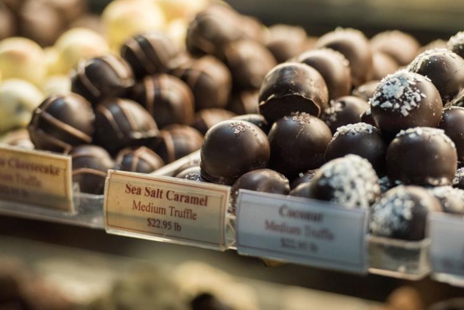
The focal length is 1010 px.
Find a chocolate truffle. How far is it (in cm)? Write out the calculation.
Location: (405, 102)
Endpoints: (371, 107), (440, 98)
Size in pixels = √((440 - 371)² + (107 - 98)²) = 70 px
Actual size ≈ 3.2 cm
Distance from the camera = focal length × actual size / size in pixels = 1010 × 3.2 / 70 = 46.2 cm
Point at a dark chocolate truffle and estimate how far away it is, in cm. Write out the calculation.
Location: (422, 157)
Endpoints: (386, 155), (457, 159)
Size in pixels = √((457 - 386)² + (159 - 155)²) = 71 px
Actual size ≈ 3.1 cm
Distance from the camera = focal length × actual size / size in pixels = 1010 × 3.1 / 71 = 44.1 cm
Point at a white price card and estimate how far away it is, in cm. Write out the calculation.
Location: (301, 231)
Endpoints: (236, 217), (365, 245)
Size in pixels = √((365 - 236)² + (245 - 217)²) = 132 px
Actual size ≈ 5.7 cm
Distance from the camera = focal length × actual size / size in pixels = 1010 × 5.7 / 132 = 43.6 cm
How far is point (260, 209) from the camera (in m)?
0.446
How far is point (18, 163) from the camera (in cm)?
54.3
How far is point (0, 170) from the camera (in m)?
0.552
